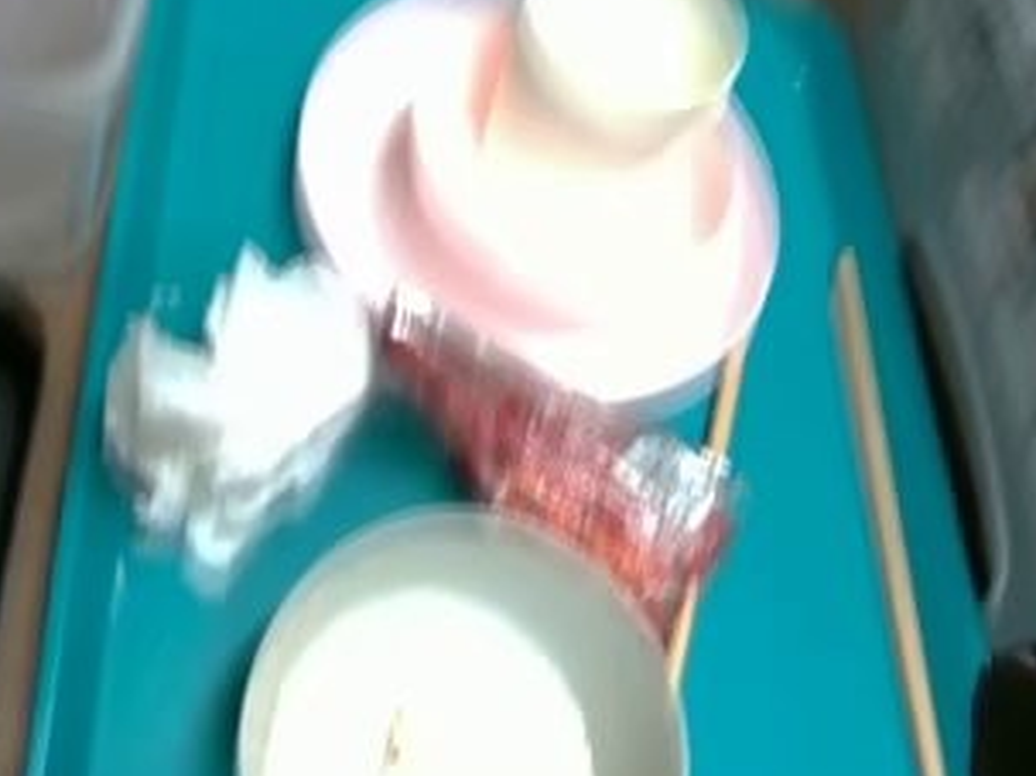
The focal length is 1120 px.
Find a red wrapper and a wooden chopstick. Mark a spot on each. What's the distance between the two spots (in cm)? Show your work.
Red wrapper: at (630, 493), depth: about 34.7 cm
Wooden chopstick: at (859, 357), depth: about 43.1 cm
Offset across the image: about 10.9 cm
Depth offset = 43.1 - 34.7 = 8.4 cm
Distance = sqrt(offset across the image^2 + depth offset^2) = sqrt(10.9^2 + 8.4^2) = 13.8 cm
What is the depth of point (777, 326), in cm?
43.3
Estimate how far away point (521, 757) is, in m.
0.32
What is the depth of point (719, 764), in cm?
34.7
